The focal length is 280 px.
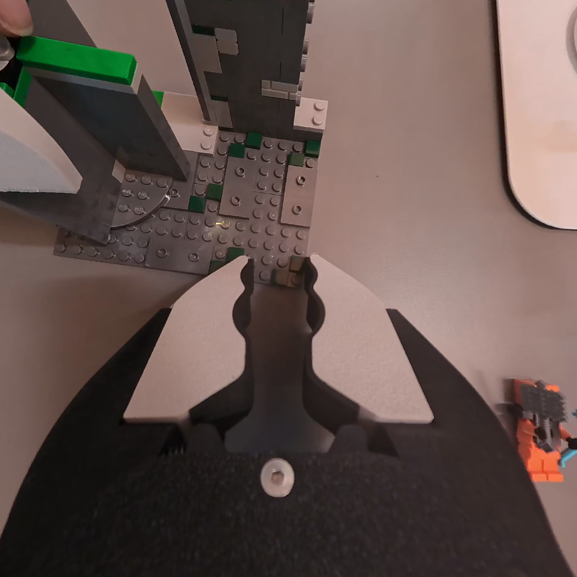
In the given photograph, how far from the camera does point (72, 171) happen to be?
0.278 feet

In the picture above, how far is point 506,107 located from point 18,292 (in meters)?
0.285

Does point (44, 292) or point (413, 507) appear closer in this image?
point (413, 507)

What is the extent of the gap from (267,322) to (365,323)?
6.8 centimetres

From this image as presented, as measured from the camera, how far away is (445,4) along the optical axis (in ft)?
0.568

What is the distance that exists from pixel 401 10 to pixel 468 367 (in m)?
0.214

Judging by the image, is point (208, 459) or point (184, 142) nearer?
point (208, 459)

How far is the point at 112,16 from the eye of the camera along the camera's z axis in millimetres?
157

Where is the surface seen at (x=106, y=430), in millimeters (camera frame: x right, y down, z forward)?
(-39, 30, 60)

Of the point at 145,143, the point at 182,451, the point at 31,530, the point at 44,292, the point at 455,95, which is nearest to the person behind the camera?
the point at 31,530

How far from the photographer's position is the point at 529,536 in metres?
0.050

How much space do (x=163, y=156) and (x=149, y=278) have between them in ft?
0.200

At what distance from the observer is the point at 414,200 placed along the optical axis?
16.0cm

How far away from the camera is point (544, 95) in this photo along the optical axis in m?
0.167

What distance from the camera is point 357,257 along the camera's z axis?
15.5cm

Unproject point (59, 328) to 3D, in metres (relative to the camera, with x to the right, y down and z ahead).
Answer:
(-0.116, 0.020, 0.140)

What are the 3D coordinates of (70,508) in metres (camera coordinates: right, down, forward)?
(-0.038, 0.038, 0.049)

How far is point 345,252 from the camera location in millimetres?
155

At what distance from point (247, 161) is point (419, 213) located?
0.099 m

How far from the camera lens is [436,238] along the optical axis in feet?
0.523

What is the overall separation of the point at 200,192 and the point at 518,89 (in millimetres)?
193

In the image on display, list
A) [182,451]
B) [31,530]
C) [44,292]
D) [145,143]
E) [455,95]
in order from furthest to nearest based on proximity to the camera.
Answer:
[455,95] → [44,292] → [145,143] → [182,451] → [31,530]

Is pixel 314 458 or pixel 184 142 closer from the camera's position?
pixel 314 458
